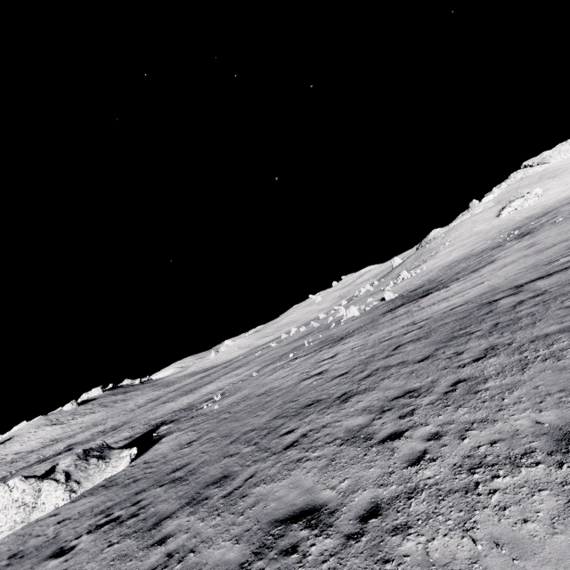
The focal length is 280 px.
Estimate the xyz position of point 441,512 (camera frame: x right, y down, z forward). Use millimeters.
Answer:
(2124, 3092, 3873)

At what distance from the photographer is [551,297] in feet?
31.9

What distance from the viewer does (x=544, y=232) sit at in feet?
97.9

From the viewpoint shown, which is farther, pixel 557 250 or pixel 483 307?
pixel 557 250

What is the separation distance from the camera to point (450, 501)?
13.0 ft

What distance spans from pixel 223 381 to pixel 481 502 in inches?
1369

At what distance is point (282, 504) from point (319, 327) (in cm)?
4469

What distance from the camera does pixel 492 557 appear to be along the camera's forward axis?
3072 mm

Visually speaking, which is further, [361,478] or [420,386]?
[420,386]

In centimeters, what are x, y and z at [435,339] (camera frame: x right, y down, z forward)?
(595, 216, 1123)

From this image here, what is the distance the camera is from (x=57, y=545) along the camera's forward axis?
30.9ft

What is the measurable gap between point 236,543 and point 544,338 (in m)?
8.32

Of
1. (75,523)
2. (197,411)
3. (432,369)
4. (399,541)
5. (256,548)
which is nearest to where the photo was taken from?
(399,541)

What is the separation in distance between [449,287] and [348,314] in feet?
61.8

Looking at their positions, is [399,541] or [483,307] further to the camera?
[483,307]

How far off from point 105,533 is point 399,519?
9.29 meters

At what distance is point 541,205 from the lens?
189 feet

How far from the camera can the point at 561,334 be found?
6.91 meters

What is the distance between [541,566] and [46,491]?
64.2 ft

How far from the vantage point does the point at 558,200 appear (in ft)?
176

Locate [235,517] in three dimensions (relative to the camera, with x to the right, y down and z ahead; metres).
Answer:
(-1.05, 4.94, 6.07)

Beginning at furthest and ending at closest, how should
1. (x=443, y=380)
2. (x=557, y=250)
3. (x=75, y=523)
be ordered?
(x=557, y=250) → (x=75, y=523) → (x=443, y=380)

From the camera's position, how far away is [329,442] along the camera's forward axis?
287 inches
